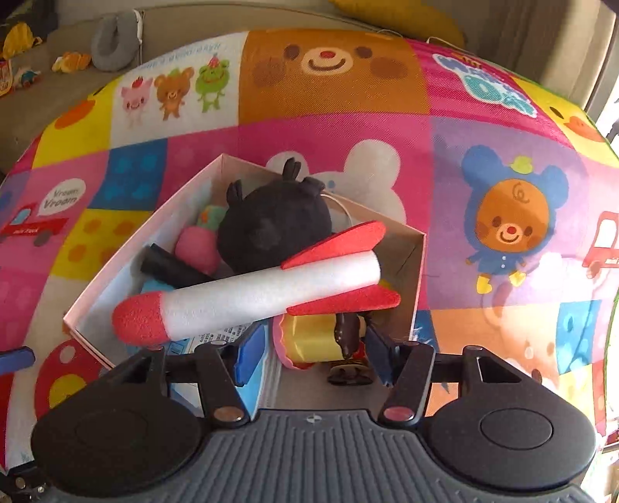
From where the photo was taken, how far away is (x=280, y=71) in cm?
25.4

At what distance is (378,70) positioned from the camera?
23.6 centimetres

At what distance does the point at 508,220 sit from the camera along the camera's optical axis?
236mm

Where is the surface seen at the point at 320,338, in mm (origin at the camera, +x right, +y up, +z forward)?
(7, -46, 174)

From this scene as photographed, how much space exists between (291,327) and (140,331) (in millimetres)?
90

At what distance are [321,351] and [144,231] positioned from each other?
0.483ft

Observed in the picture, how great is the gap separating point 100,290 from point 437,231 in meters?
0.29

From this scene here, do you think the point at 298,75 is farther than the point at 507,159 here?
Yes

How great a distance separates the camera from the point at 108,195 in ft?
0.93

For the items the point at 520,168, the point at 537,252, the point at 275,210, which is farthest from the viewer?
the point at 537,252

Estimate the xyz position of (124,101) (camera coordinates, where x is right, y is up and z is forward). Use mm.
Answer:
(-248, 217, 283)

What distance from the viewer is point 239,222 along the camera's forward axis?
0.646ft

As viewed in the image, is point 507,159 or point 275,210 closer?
point 275,210

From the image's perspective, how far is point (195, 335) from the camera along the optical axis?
0.15 metres

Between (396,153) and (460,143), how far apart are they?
65mm

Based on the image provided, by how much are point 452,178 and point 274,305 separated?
0.20 m

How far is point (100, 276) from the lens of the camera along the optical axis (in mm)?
150

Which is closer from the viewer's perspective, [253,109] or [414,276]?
[414,276]

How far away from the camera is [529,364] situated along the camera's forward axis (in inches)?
9.78

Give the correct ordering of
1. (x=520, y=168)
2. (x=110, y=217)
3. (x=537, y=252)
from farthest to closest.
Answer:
(x=110, y=217)
(x=537, y=252)
(x=520, y=168)

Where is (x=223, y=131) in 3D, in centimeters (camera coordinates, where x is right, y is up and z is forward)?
(-9.4, 14.4, 28.3)

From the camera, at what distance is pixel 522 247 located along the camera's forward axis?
24.4cm

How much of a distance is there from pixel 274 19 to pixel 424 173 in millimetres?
835
